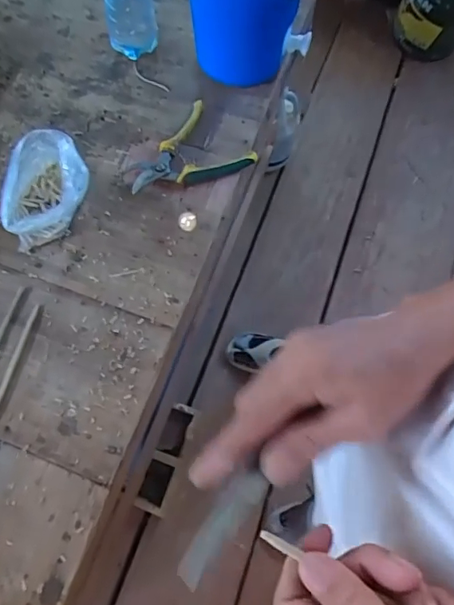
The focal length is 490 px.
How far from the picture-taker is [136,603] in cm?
119.0

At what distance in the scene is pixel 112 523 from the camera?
45.76 inches

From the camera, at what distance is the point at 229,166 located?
70.0 centimetres

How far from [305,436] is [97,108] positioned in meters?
0.649

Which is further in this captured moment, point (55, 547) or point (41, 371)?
point (41, 371)

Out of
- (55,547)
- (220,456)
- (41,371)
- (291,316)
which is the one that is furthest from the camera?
(291,316)

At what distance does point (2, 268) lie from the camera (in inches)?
25.81

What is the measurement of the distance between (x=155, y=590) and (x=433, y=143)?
1586 millimetres

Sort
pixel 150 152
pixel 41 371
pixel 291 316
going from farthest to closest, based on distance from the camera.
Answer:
pixel 291 316, pixel 150 152, pixel 41 371

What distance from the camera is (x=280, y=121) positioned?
135.6 centimetres

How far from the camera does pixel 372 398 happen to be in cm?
28.7

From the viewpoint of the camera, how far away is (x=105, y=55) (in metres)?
0.778

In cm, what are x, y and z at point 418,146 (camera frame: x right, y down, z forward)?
(66.1, -54.4, 169.4)

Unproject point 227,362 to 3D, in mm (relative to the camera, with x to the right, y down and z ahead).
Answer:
(0, 158, 1341)

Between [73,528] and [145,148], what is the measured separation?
1.697ft

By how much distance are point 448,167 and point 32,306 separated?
1.498 m

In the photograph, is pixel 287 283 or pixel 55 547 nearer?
pixel 55 547

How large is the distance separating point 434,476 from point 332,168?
1.404 meters

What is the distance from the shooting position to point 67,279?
64.8 cm

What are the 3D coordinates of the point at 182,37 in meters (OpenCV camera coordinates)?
(-0.077, -0.456, 0.801)

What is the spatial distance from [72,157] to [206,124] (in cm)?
22.4

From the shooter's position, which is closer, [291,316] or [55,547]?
[55,547]

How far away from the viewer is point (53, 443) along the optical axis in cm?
57.6
